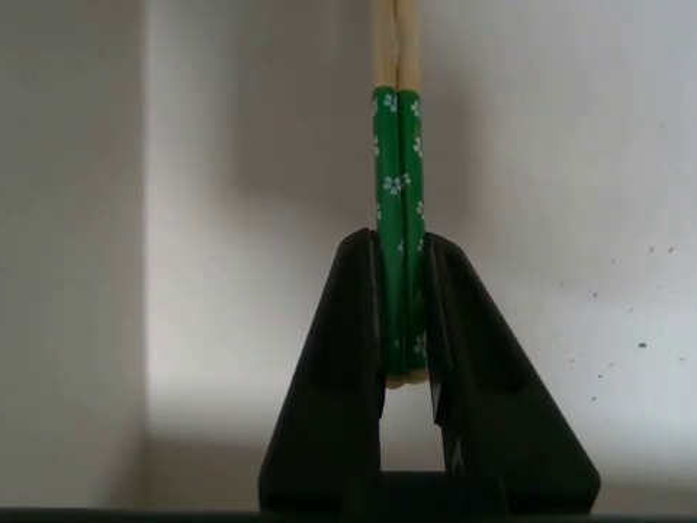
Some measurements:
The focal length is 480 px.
How far is the point at column 205, row 100 from where the picture was taken in inches? Answer: 7.2
Tell me how far into the scene the point at column 681, row 462 sits, measured from the camera. (in inches) Answer: 7.7
What distance is there between the point at column 211, row 381 and the point at column 575, row 150 in inches? Answer: 7.0
I want to know how far the point at column 211, row 381 is from the camera. (in inches) Answer: 8.1
